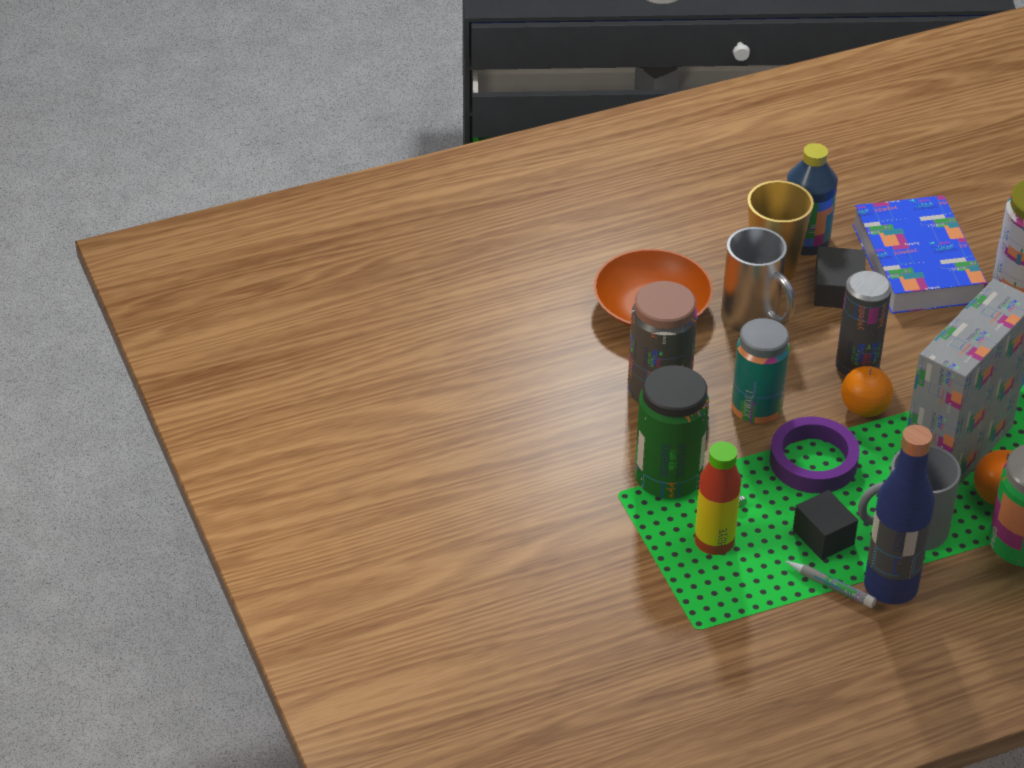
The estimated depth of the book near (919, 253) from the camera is 303 cm.
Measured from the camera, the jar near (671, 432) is 269 cm away.
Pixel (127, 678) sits 357 cm from the camera.
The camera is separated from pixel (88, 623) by 365 cm.
